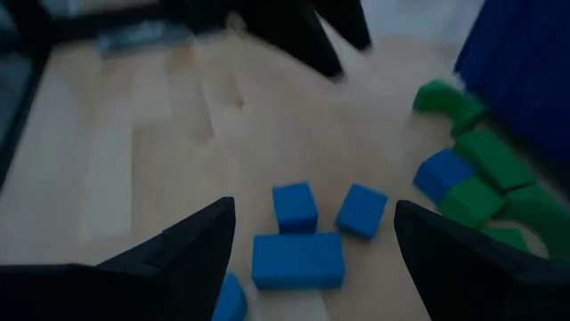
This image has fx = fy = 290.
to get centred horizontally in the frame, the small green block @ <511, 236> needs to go left.
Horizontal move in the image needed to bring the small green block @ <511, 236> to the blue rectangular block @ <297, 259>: left.
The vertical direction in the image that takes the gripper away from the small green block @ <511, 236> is up.
